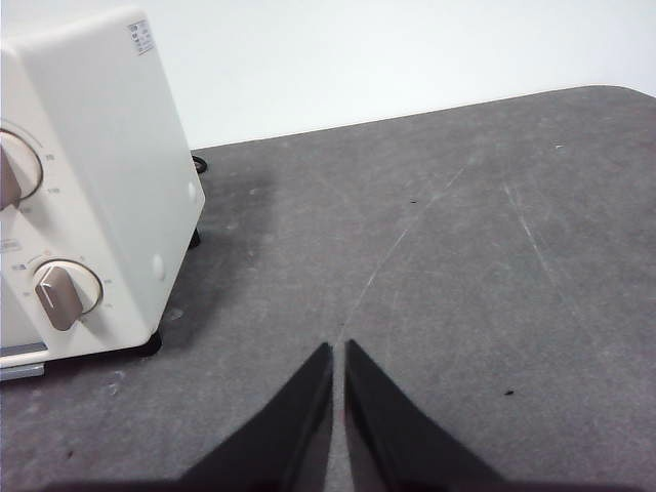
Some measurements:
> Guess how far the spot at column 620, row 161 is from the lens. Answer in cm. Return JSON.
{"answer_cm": 47.6}
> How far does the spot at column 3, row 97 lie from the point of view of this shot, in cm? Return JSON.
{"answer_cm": 20.6}
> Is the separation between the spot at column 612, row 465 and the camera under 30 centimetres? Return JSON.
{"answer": true}
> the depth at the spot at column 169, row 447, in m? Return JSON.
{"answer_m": 0.254}
